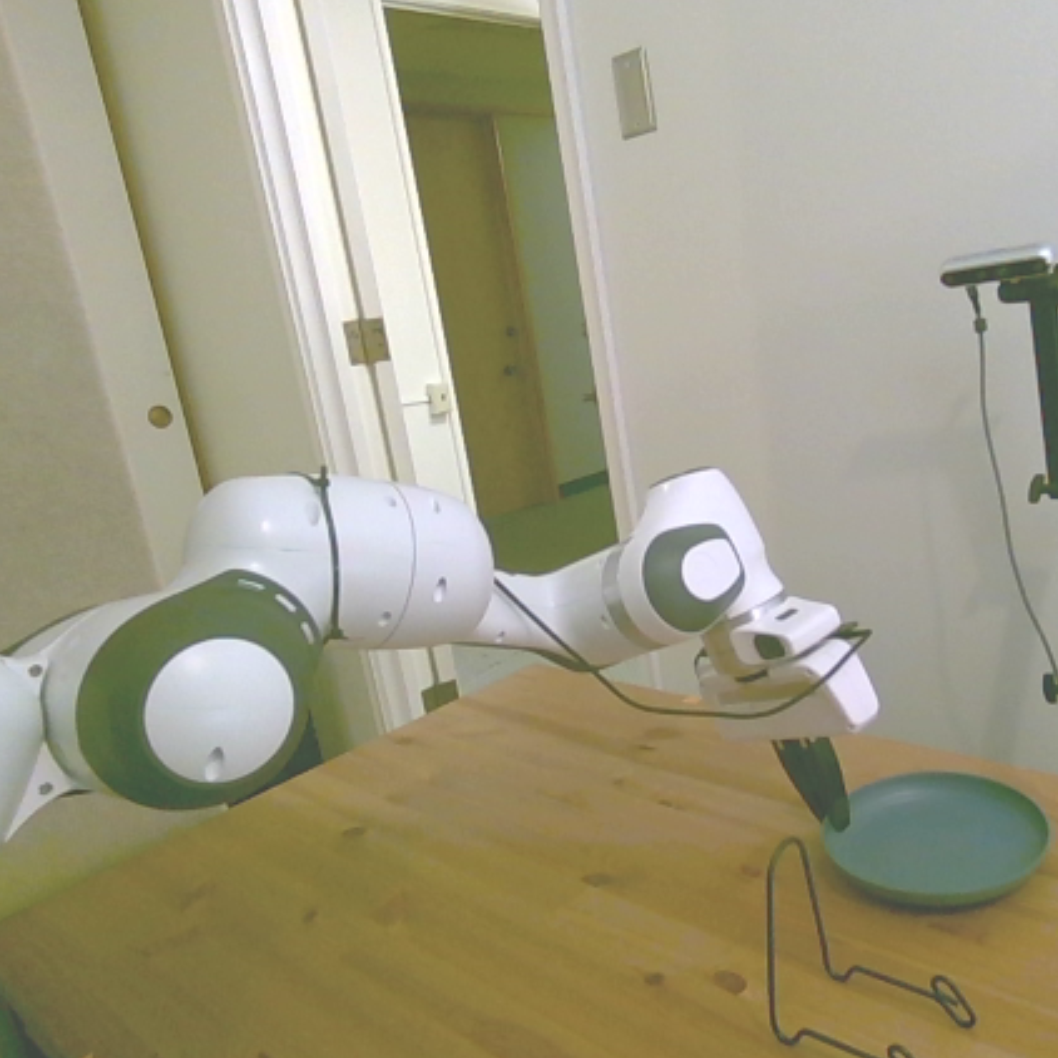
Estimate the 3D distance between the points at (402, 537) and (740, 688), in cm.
41.2
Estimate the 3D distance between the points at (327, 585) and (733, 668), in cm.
39.7
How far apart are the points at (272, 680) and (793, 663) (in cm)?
44.9
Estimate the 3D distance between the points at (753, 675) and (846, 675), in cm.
9.0
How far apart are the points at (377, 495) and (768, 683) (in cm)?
41.1
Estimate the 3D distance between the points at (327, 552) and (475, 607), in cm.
10.9
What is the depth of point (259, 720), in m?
0.468
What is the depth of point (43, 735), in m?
0.484
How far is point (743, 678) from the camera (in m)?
0.872
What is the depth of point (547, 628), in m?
0.820
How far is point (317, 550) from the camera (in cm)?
55.2
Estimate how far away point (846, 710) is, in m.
0.802
